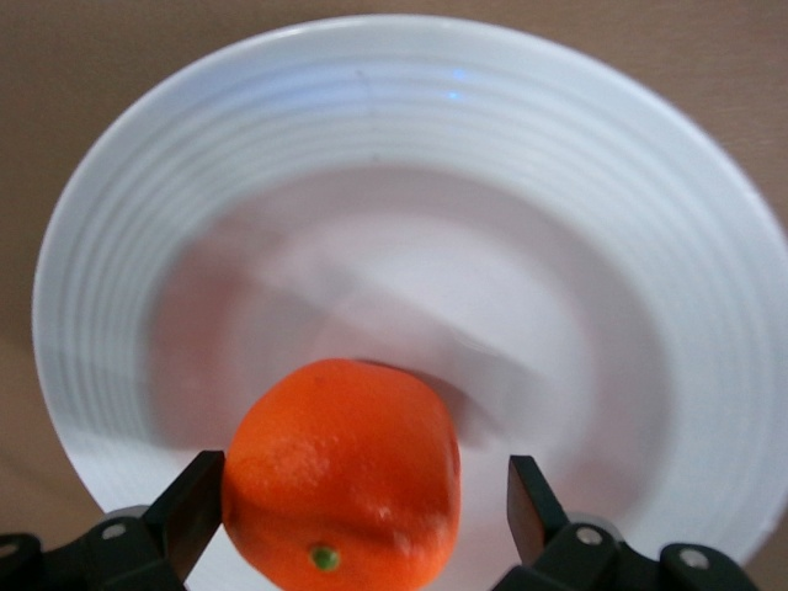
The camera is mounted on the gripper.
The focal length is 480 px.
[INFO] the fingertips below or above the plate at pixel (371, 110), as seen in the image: Below
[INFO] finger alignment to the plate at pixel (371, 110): 0.2 in to the right, then 4.3 in up
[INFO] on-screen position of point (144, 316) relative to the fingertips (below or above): Above
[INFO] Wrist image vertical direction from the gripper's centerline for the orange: Up
